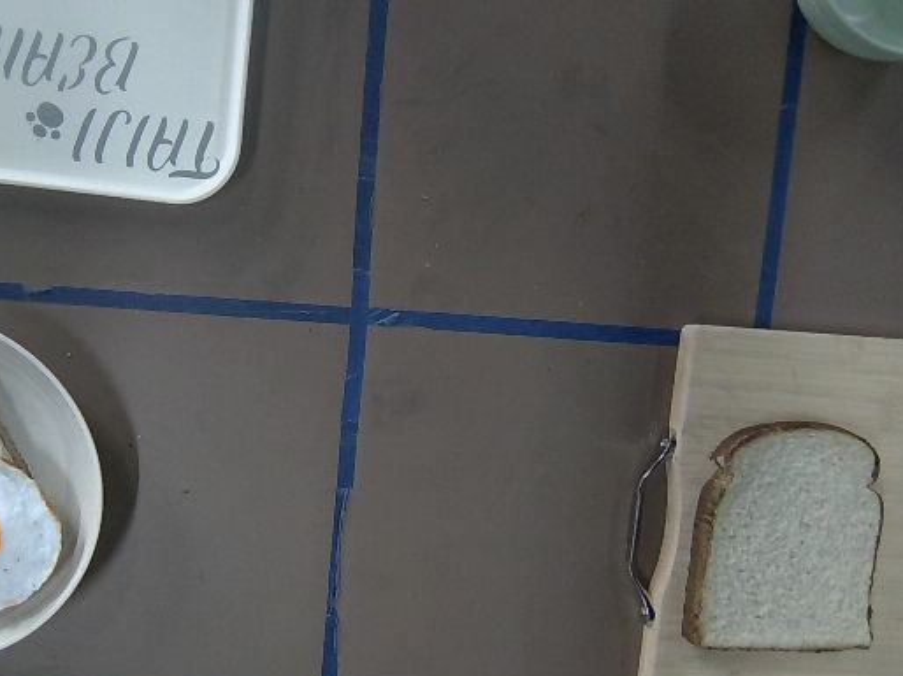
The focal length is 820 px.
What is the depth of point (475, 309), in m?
0.47
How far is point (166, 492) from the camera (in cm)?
47.9
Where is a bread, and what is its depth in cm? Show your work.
Location: (791, 508)
Edges: (775, 648), (795, 422)
Size in the image = √((795 - 775)² + (648 - 422)²) = 227 px
Actual size ≈ 13.4 cm
Depth = focal length · actual size / size in the image = 820 · 13.4 / 227 = 48.4 cm
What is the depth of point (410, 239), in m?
0.47
